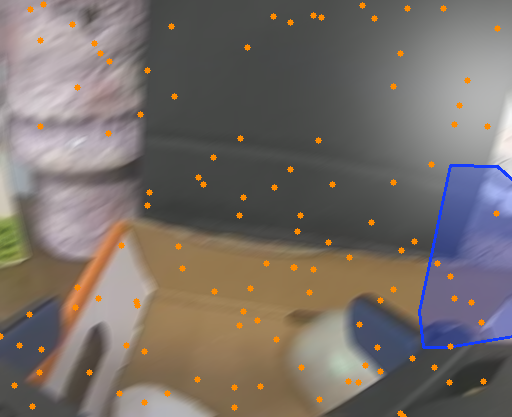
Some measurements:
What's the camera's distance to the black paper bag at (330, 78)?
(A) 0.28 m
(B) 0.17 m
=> A
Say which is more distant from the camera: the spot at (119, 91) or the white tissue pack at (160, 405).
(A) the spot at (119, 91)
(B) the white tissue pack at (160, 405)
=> A
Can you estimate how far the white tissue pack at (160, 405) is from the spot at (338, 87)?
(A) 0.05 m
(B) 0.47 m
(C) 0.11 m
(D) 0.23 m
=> D
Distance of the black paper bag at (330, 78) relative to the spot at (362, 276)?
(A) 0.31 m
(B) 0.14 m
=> B
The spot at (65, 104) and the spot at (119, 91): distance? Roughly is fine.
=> 0.04 m
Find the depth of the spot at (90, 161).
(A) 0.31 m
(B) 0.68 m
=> A
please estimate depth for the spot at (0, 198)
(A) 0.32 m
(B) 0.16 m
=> A
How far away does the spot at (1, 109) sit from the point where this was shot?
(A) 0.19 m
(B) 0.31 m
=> B
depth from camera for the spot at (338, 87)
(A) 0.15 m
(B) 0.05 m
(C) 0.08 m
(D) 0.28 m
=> D
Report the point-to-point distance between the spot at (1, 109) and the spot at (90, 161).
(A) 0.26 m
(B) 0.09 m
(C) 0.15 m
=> B
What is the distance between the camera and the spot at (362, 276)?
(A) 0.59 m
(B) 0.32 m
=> B
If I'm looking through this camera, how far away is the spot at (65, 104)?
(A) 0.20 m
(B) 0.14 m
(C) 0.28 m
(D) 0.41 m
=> C
